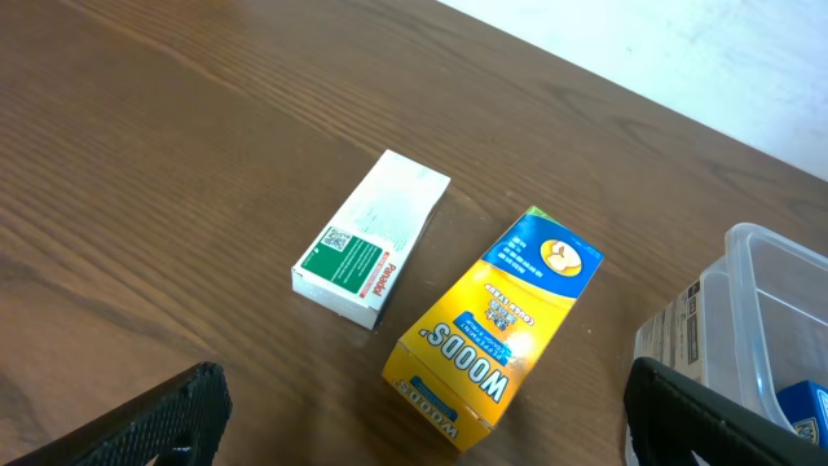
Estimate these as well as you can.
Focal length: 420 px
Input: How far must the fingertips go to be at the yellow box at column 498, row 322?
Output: 0.124 meters
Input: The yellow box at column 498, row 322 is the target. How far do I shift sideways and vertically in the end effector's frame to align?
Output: 0.041 meters right, 0.061 meters down
